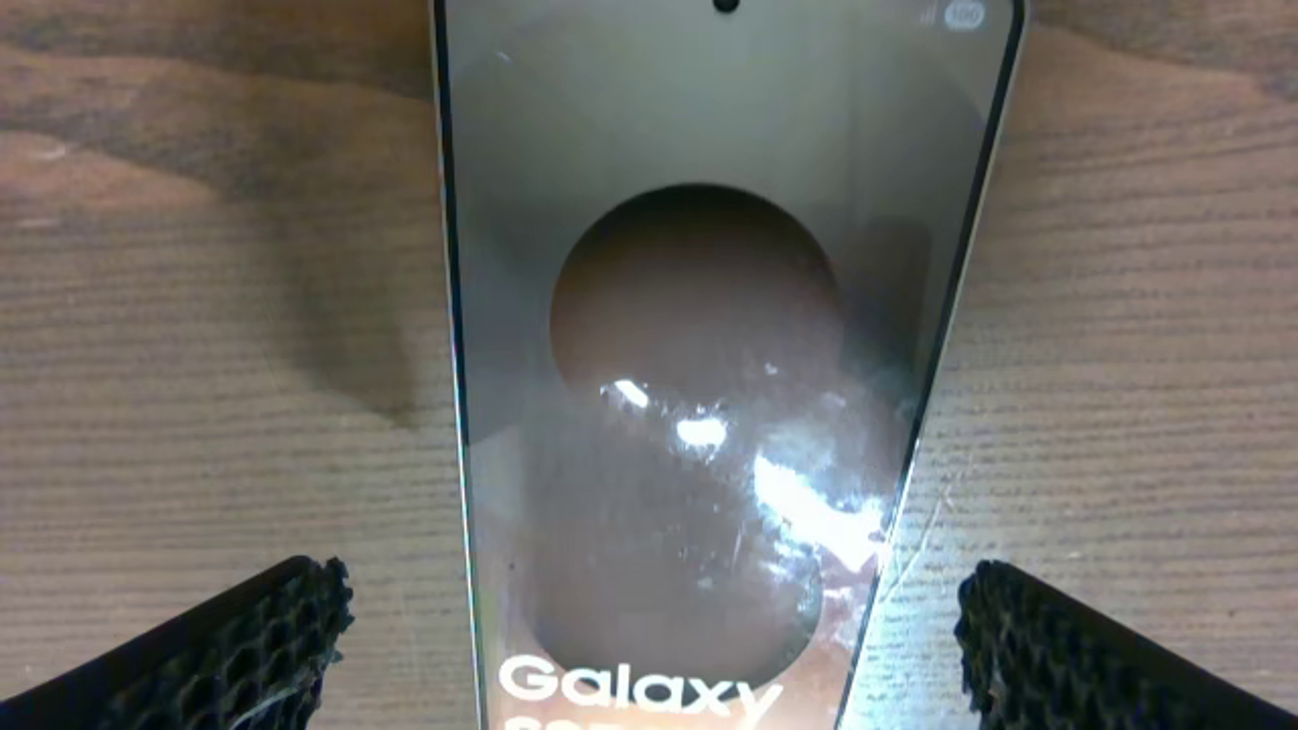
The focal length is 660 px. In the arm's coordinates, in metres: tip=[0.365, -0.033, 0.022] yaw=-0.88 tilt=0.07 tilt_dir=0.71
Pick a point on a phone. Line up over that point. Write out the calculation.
Phone: pixel (718, 153)
Where the gripper would land: (649, 510)
Error right in the picture ~ 0.009 m
Error up in the picture ~ 0.060 m
Picture right, in the arm's axes = (cos(yaw), sin(yaw)) = (cos(-0.88), sin(-0.88)) = (0.637, -0.771)
Picture up, in the arm's axes = (-sin(yaw), cos(yaw)) = (0.771, 0.637)
Move = error right * picture right + error up * picture up = 0.009 * (0.637, -0.771) + 0.060 * (0.771, 0.637) = (0.052, 0.031) m
Goal = tip + move = (0.365, -0.033) + (0.052, 0.031) = (0.417, -0.002) m
Distance to move = sqrt(0.052**2 + 0.031**2) = 0.061 m
Already lined up (within 0.02 m)? 0.061 >= 0.02, so no
